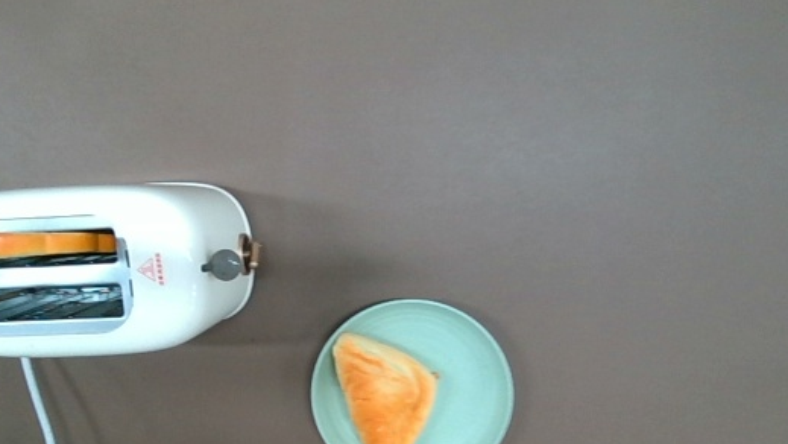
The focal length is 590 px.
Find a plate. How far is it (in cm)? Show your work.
Location: (445, 338)
Endpoints: (312, 394), (512, 394)
Apparent span = 512 - 312 = 200 px
True span ≈ 20.1 cm
Depth = focal length * true span / apparent span = 590 * 20.1 / 200 = 59.3 cm
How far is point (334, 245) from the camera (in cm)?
58.1
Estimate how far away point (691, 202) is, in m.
0.552
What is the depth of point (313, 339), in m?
0.600
